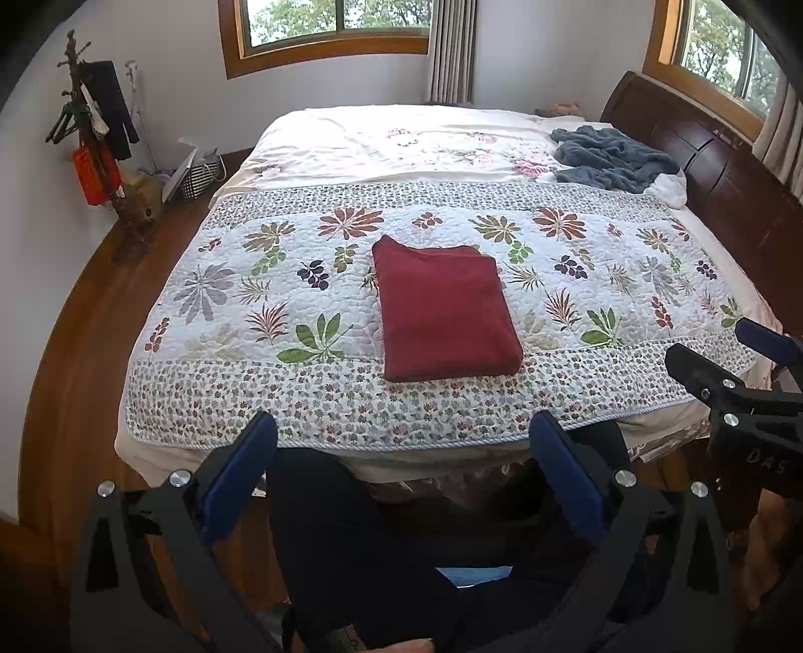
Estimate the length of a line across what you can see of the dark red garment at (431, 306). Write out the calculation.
Real span ≈ 23.3 cm
Opposite edges: (381, 311), (505, 299)
Apparent span = √((505 - 381)² + (311 - 299)²) = 125 px
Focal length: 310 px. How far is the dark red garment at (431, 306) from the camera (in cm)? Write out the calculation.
Distance from the camera = focal length · real span / apparent span = 310 · 23.3 / 125 = 57.8 cm
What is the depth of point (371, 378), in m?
0.491
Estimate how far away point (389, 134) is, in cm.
115.9
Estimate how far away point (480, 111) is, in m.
1.368
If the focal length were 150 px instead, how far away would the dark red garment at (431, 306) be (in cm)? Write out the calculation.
Distance from the camera = focal length · real span / apparent span = 150 · 23.3 / 125 = 28.0 cm
